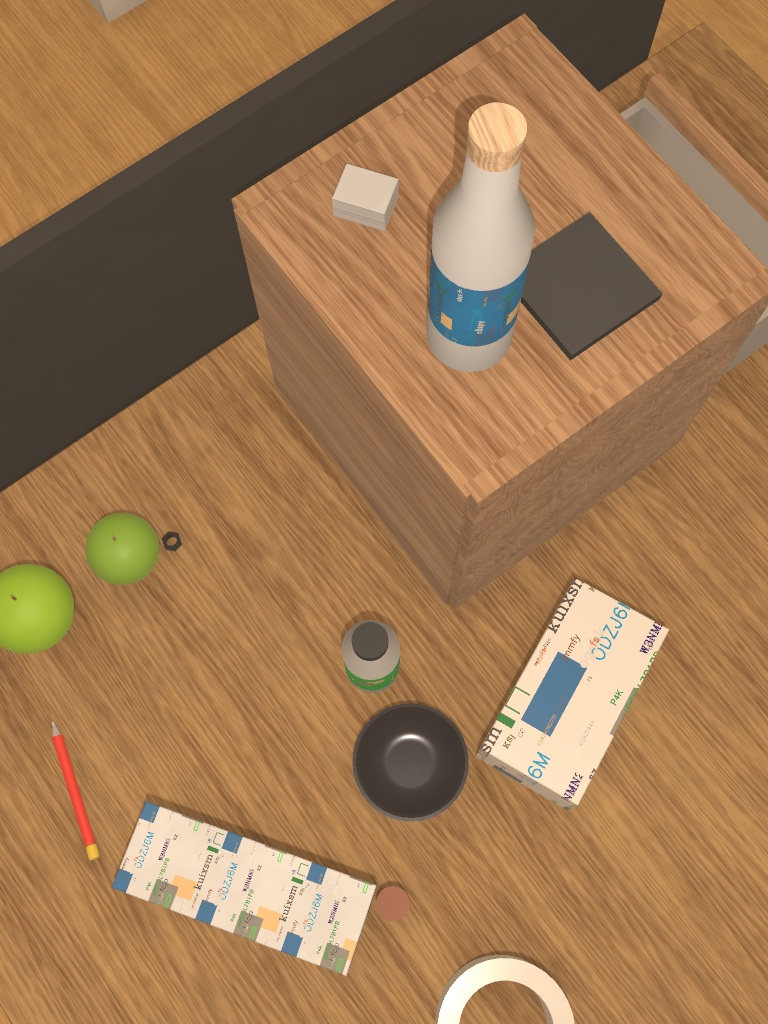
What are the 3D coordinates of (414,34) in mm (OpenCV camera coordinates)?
(28, -436, 1056)

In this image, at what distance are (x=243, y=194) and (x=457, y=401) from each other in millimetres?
224

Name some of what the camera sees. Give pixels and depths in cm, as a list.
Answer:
- box [245, 887]: 93.2 cm
- block [365, 197]: 81.6 cm

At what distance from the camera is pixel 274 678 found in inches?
41.43

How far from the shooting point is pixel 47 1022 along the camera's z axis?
96.6cm

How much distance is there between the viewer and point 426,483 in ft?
2.776

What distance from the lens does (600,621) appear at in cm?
99.9

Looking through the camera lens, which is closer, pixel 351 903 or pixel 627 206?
pixel 627 206

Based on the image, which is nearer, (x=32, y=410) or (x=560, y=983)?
(x=560, y=983)

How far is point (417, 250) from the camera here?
83.0 cm

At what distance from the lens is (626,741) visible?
3.388 feet

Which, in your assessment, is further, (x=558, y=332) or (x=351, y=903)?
(x=351, y=903)

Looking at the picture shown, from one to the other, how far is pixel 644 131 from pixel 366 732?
0.629 m

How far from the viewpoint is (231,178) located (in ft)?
3.459

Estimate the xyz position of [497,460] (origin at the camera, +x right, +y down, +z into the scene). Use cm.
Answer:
(7.7, -3.5, 78.0)

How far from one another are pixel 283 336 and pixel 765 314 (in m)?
0.427

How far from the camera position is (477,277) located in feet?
2.218

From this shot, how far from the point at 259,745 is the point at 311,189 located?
19.14 inches
